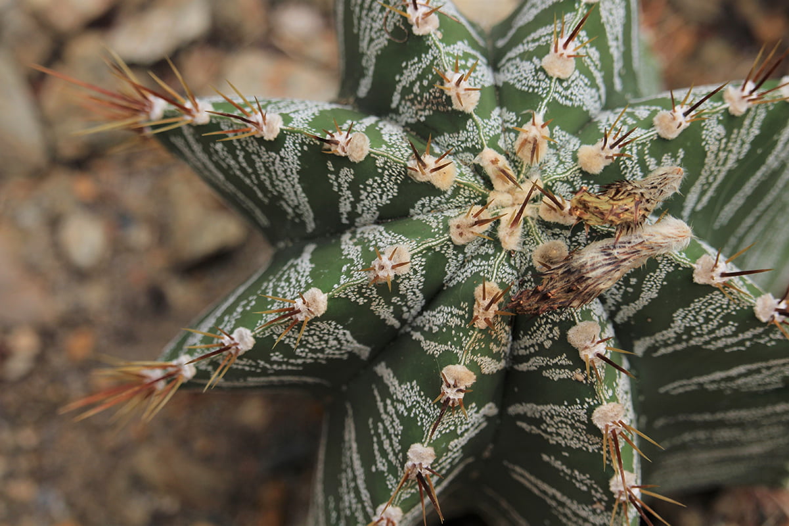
the blurred stone near [74, 100] vs the white woolly areole near [533, 140] farther:
The blurred stone.
range the white woolly areole near [533, 140] to the blurred stone near [74, 100]:
17 centimeters.
